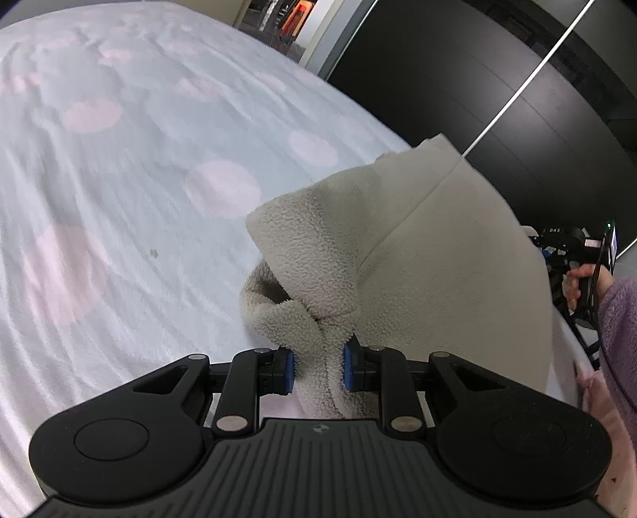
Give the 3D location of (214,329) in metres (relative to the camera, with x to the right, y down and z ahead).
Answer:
(-0.059, 0.033, 0.149)

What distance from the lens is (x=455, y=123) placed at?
3.563ft

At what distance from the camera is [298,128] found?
12.51 inches

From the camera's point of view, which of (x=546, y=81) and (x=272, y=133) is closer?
(x=272, y=133)

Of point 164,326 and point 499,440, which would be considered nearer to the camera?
point 499,440

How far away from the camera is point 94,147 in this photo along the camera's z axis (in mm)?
166

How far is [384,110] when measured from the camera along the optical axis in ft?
4.108

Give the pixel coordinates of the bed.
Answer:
[119, 199]

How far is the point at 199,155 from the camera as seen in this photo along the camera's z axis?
0.711 ft

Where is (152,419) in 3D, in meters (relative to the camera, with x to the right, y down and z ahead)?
(-0.041, 0.036, 0.055)

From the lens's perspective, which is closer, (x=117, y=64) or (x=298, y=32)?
(x=117, y=64)

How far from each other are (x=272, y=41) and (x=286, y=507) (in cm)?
305.6

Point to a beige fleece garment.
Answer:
[430, 263]

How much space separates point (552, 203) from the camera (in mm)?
966

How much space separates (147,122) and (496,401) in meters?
0.301

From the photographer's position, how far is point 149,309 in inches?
5.36

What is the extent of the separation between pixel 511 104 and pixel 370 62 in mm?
682

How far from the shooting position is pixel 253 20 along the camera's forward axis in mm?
2485

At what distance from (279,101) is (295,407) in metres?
0.357
